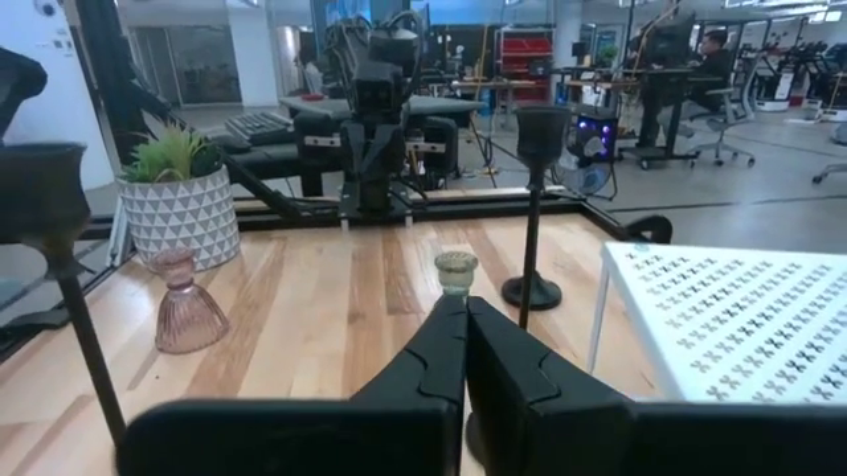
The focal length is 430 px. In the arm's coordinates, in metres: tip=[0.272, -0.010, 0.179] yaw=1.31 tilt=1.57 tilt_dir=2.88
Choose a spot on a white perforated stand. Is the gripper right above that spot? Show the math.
White perforated stand: pixel (736, 311)
Going straight down, the gripper lands: below the image
Error right in the image ≈ 0.150 m
Error up in the image ≈ 0.097 m
Image right, in the arm's axes = (cos(yaw), sin(yaw)) = (cos(1.31), sin(1.31)) = (0.258, 0.966)
Image up, in the arm's axes = (-sin(yaw), cos(yaw)) = (-0.966, 0.258)
Move = error right × image right + error up × image up = 0.150 × (0.258, 0.966) + 0.097 × (-0.966, 0.258) = (-0.055, 0.170) m
Goal = tip + move = (0.272, -0.010) + (-0.055, 0.170) = (0.217, 0.160) m
Length of the move = √((-0.055)² + 0.170²) = 0.179 m
Lined up (within 0.02 m)? 0.179 ≥ 0.02, so no
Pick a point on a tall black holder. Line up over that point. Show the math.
Tall black holder: pixel (45, 213)
Going straight down, the gripper lands: below the image
Error right in the image ≈ -0.135 m
Error up in the image ≈ 0.040 m
Image right, in the arm's axes = (cos(yaw), sin(yaw)) = (cos(1.31), sin(1.31)) = (0.258, 0.966)
Image up, in the arm's axes = (-sin(yaw), cos(yaw)) = (-0.966, 0.258)
Move = error right × image right + error up × image up = -0.135 × (0.258, 0.966) + 0.040 × (-0.966, 0.258) = (-0.073, -0.120) m
Goal = tip + move = (0.272, -0.010) + (-0.073, -0.120) = (0.199, -0.130) m
Length of the move = √((-0.073)² + (-0.120)²) = 0.140 m
Lined up already (within 0.02 m)? 0.140 ≥ 0.02, so no
